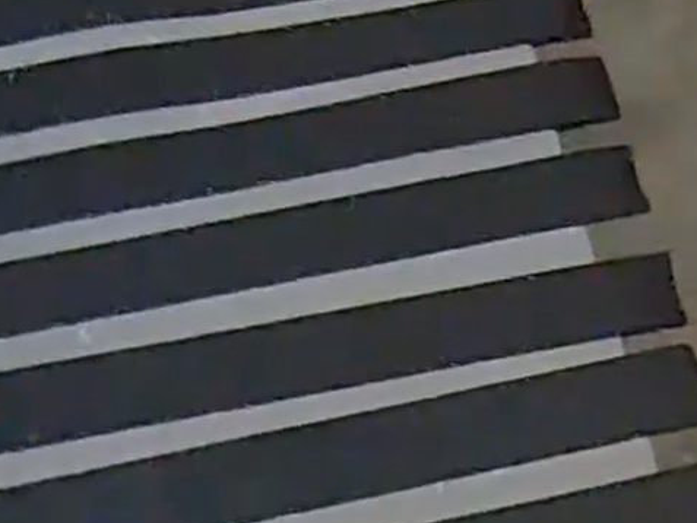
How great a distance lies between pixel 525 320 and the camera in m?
0.371

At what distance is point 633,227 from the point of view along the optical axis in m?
0.382

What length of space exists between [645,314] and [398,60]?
4.76 inches

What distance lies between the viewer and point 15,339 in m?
0.365

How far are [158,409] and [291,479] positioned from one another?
0.047 metres

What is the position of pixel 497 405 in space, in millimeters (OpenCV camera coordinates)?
(47, 44, 363)

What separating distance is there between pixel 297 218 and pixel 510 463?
104 mm

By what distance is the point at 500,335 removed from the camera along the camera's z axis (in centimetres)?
37.1

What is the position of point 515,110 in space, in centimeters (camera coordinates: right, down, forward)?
(5.8, -5.3, 39.5)

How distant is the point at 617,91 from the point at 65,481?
0.223 m

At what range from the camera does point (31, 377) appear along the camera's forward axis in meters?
0.363

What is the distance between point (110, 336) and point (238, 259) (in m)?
0.047

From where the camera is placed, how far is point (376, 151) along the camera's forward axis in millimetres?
389

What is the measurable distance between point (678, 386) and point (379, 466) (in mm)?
97

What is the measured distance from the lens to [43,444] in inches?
14.12

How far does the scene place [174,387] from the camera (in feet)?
1.203

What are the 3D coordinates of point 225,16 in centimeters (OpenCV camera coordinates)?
(-4.4, -8.7, 40.6)

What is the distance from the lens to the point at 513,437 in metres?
0.358
